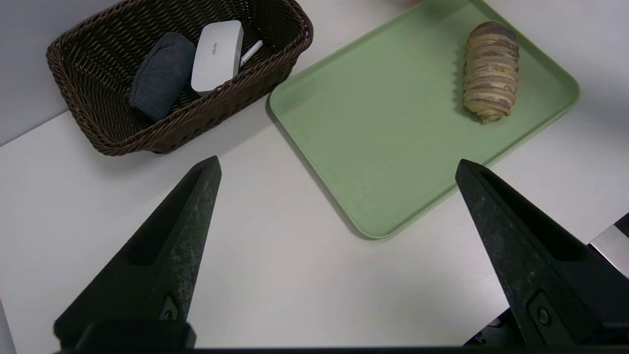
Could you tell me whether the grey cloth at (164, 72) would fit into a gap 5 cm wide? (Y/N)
N
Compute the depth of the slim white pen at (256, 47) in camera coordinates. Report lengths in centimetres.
48.4 cm.
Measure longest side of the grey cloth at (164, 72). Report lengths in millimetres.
It comes to about 122 mm.
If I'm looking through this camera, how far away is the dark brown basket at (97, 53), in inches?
16.8 in.
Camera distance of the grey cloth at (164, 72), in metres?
Estimated at 0.429 m.
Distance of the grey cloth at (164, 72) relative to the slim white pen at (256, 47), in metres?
0.139 m or so.
